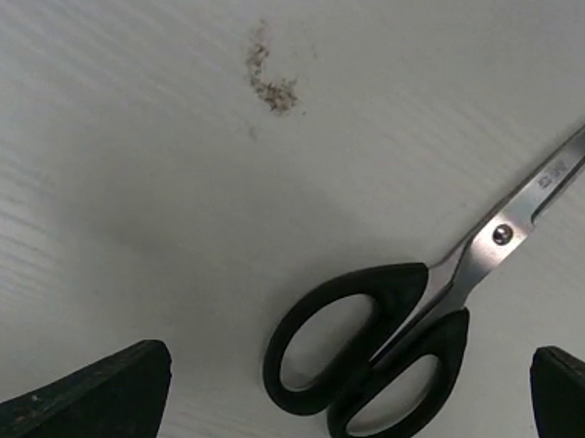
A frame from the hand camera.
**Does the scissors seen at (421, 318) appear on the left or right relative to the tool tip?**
right

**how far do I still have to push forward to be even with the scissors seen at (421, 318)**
0.031 m

